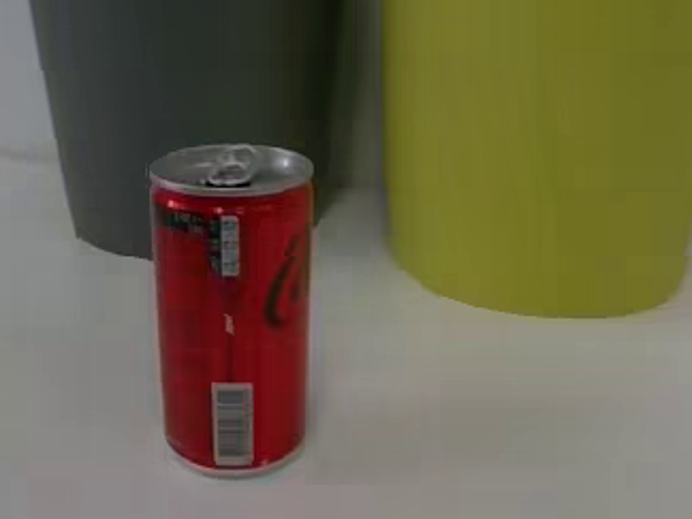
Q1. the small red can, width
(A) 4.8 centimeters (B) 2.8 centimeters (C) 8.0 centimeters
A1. A

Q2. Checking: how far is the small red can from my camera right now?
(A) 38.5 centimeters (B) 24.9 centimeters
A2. B

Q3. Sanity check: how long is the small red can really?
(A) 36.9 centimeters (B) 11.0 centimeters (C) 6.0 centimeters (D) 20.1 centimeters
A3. B

